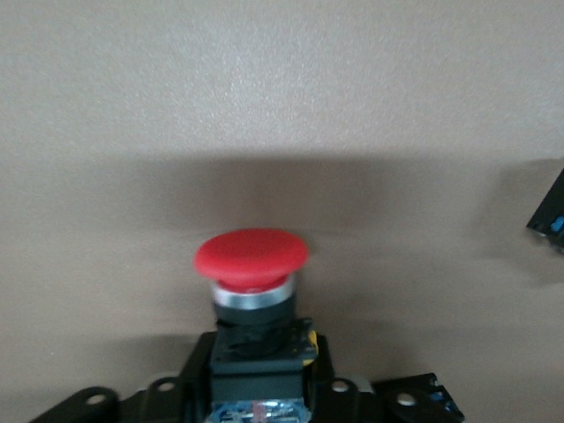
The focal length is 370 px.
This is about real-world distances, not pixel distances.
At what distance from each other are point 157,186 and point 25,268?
65 millimetres

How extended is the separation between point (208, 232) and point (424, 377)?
111mm

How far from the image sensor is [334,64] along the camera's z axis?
0.137 metres

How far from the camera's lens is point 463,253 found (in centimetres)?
15.0

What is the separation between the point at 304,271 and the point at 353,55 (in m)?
0.085

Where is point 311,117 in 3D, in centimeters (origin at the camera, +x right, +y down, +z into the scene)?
(1.1, -3.5, 14.0)

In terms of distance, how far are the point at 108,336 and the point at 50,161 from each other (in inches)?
2.93

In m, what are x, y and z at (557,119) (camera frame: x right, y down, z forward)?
(0.106, -0.035, 0.141)

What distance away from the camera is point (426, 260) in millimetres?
151

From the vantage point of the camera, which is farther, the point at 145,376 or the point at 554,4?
the point at 145,376

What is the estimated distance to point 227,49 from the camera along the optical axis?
135mm

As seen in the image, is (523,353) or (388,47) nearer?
(388,47)

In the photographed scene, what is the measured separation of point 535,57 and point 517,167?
4.1 centimetres

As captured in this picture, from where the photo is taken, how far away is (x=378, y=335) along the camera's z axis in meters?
0.156

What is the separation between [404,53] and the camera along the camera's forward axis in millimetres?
136

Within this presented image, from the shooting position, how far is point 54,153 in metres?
0.142

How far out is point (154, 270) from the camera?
5.93 inches

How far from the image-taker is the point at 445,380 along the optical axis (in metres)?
0.161

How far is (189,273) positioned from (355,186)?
7.5 centimetres

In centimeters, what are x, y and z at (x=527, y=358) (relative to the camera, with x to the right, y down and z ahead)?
(10.7, 6.4, 16.0)
